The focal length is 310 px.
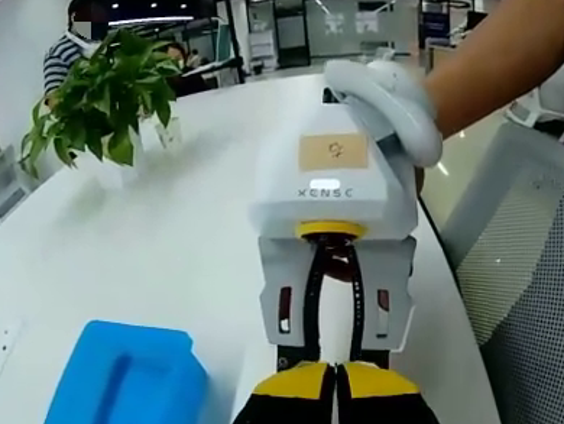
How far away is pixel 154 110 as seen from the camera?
576 mm

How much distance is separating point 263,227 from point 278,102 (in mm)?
1025

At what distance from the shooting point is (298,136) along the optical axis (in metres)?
0.111

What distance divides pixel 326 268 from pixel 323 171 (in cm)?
8.8

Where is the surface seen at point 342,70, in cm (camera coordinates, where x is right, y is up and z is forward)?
(2.2, 5.8, 11.2)

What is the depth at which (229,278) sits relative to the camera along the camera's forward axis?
1.098ft

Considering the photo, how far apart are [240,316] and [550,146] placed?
33.8 centimetres

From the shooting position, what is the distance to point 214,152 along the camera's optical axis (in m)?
0.694

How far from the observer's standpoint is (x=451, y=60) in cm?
18.9

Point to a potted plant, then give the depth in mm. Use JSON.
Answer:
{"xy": [103, 100], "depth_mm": 456}

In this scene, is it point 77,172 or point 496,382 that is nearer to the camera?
point 496,382

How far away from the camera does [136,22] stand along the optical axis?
4056 mm

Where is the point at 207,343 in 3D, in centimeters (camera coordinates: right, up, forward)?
(-7.4, -12.1, 26.4)

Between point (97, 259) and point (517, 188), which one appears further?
point (97, 259)

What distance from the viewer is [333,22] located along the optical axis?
5.192 metres

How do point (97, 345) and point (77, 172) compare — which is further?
point (77, 172)

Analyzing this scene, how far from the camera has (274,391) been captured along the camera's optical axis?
82mm

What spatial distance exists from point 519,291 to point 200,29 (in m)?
6.126
